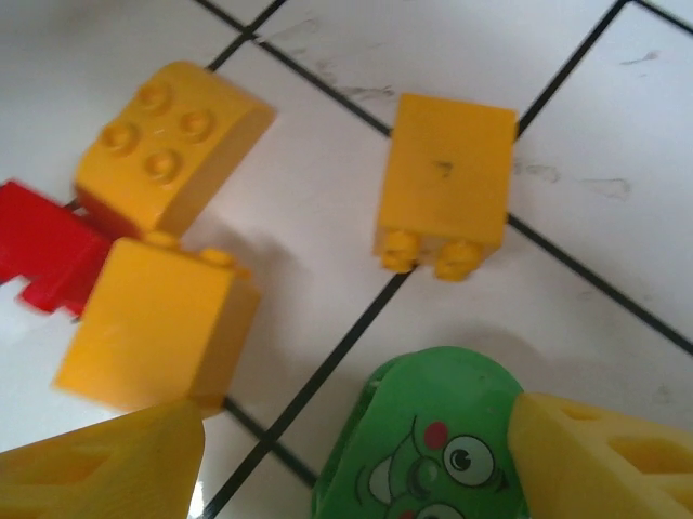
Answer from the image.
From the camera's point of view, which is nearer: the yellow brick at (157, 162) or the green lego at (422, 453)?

The green lego

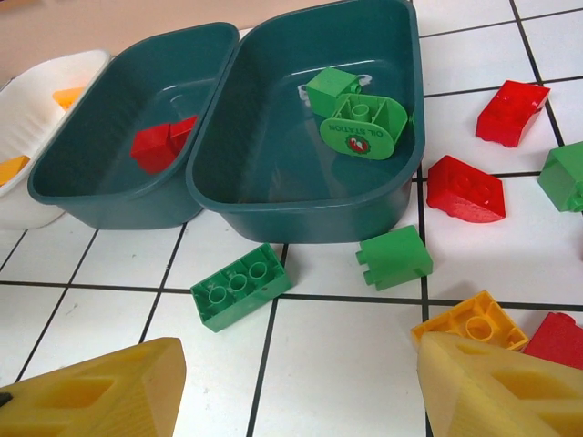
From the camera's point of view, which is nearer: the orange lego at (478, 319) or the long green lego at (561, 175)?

The orange lego

